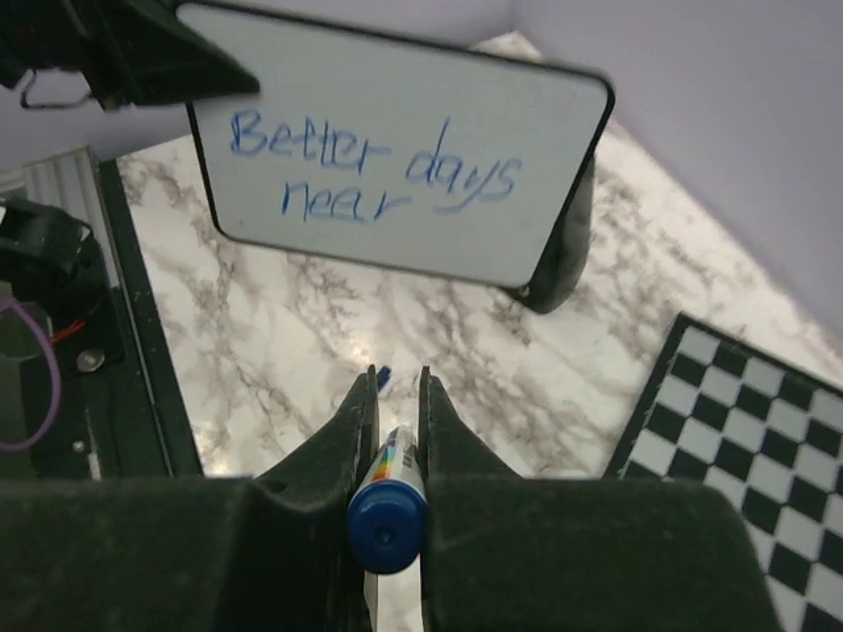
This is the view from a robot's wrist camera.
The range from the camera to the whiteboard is 39 centimeters.
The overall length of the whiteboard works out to 29 centimeters.
